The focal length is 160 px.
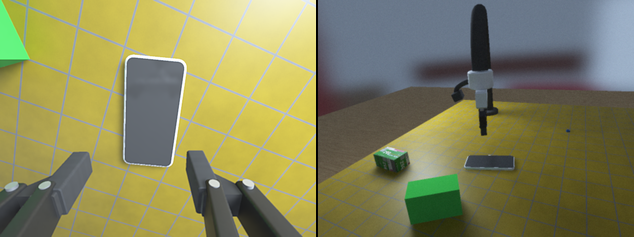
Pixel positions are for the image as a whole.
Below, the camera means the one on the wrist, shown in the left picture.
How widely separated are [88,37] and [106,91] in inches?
2.50

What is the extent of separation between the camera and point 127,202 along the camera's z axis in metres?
0.268

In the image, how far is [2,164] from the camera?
0.246 metres

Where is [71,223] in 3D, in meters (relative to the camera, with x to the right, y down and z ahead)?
(-0.155, 0.188, 0.287)

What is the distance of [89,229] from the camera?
0.959ft

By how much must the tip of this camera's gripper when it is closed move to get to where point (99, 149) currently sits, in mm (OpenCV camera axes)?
(-72, 17, 129)

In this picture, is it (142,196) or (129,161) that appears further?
(142,196)

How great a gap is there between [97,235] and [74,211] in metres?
0.068

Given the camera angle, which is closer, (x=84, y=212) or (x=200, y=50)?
(x=200, y=50)

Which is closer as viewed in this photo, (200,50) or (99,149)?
(200,50)

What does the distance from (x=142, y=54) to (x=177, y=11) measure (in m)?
0.057

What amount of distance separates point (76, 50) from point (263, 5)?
0.692 feet

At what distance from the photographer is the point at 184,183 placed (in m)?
0.251

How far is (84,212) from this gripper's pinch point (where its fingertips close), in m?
0.248

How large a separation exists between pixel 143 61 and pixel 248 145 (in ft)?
0.595

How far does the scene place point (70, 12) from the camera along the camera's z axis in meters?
0.174

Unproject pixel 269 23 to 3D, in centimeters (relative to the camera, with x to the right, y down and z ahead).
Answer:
(12.1, -10.2, 17.4)

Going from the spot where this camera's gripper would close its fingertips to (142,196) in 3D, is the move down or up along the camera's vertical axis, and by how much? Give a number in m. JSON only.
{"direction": "down", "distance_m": 0.100}

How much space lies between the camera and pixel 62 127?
0.222 m

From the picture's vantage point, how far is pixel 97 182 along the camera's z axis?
254 mm

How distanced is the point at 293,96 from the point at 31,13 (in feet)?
1.051

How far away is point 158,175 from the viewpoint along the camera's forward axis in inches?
9.72

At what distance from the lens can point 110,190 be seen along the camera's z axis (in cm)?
25.9

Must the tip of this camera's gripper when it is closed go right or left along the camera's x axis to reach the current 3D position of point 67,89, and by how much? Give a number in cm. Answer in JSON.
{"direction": "left", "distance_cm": 10.2}

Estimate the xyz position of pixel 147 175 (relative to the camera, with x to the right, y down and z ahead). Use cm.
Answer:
(-1.6, 8.8, 24.7)
